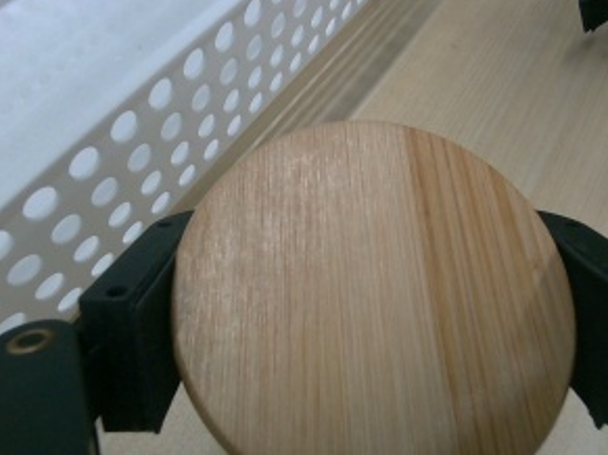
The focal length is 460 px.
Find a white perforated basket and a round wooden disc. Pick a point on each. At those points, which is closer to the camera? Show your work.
White perforated basket: pixel (69, 103), depth ≈ 19.7 cm
Round wooden disc: pixel (375, 305), depth ≈ 6.5 cm
Comparison: 6.5 < 19.7
Answer: round wooden disc
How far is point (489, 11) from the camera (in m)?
0.25
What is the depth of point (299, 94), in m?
0.21
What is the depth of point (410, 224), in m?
0.07
